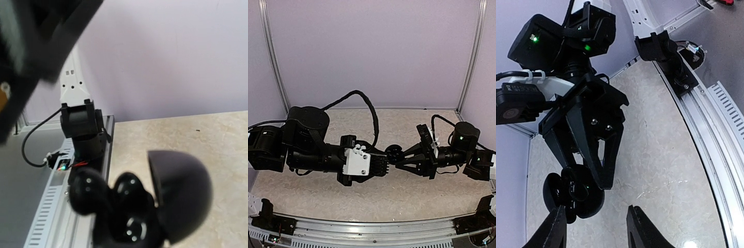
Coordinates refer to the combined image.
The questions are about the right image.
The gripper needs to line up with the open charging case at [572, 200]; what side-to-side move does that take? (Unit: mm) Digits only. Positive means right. -19
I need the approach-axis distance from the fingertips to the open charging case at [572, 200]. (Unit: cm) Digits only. 4
